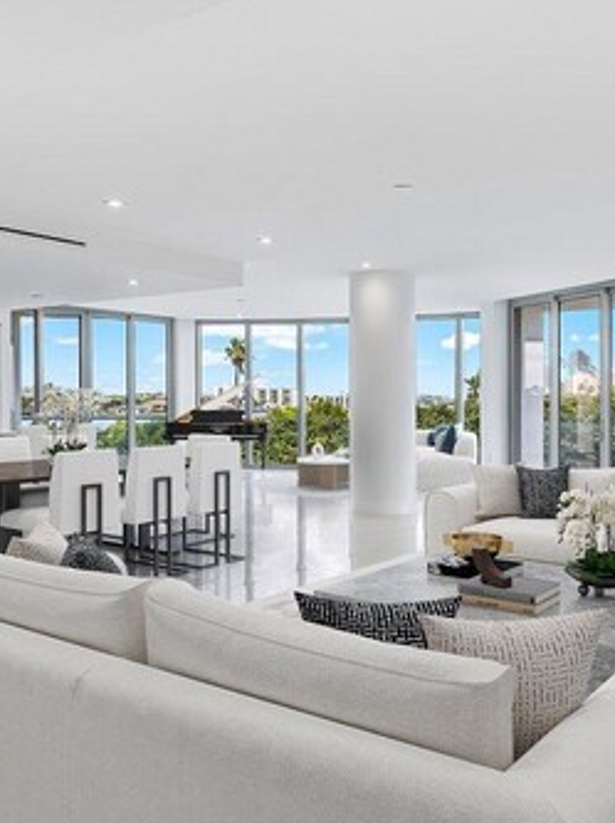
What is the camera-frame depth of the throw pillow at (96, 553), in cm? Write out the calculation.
Opposite edges: (60, 560), (127, 571)
Real size across the view ≈ 22.5 cm
Apparent size = √((127 - 60)² + (571 - 560)²) = 68 px
Focal length ≈ 830 px
Distance = focal length × real size / apparent size = 830 × 22.5 / 68 = 274.6 cm
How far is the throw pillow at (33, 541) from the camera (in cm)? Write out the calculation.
Opposite edges: (7, 543), (68, 543)
Real size across the view ≈ 21.2 cm
Apparent size = 68 - 7 = 61 px
Distance = focal length × real size / apparent size = 830 × 21.2 / 61 = 288.5 cm
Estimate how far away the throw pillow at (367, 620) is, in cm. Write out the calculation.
Opposite edges: (295, 602), (459, 608)
Real size across the view ≈ 39.3 cm
Apparent size = √((459 - 295)² + (608 - 602)²) = 164 px
Distance = focal length × real size / apparent size = 830 × 39.3 / 164 = 198.9 cm
